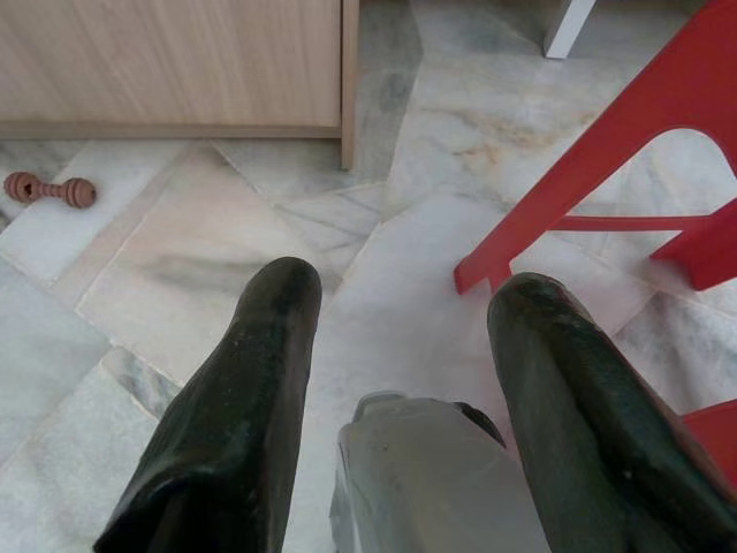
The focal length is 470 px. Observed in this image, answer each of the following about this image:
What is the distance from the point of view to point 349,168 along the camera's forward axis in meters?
0.683

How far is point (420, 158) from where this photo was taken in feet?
2.321

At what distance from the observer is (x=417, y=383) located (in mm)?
563

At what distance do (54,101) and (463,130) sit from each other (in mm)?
552

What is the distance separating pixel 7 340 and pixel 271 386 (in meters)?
0.644

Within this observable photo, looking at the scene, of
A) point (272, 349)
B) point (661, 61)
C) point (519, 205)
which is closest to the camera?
point (272, 349)

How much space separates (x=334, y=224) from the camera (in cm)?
64.7

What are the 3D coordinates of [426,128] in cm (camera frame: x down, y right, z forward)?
(-22.9, 8.6, 73.4)

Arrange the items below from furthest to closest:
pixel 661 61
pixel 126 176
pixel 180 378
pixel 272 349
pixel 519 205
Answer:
pixel 126 176
pixel 180 378
pixel 519 205
pixel 661 61
pixel 272 349

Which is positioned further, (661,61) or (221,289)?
(221,289)

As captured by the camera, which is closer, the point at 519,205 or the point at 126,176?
the point at 519,205

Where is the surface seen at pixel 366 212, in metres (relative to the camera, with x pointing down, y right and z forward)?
(-0.087, -0.007, 0.659)

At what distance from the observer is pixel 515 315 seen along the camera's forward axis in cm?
9.0

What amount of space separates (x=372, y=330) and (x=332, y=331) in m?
0.050

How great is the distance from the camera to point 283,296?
0.083 m

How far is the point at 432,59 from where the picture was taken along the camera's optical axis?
0.807 m

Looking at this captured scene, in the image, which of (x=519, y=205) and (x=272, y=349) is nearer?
(x=272, y=349)

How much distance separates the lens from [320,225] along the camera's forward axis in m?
0.645

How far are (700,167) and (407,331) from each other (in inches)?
22.11

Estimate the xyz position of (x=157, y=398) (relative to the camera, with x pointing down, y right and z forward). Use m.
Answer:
(0.142, -0.246, 0.534)

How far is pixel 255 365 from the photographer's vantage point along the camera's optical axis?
0.063 m

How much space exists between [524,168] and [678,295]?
0.279 m

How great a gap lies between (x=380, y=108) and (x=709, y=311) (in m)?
0.559
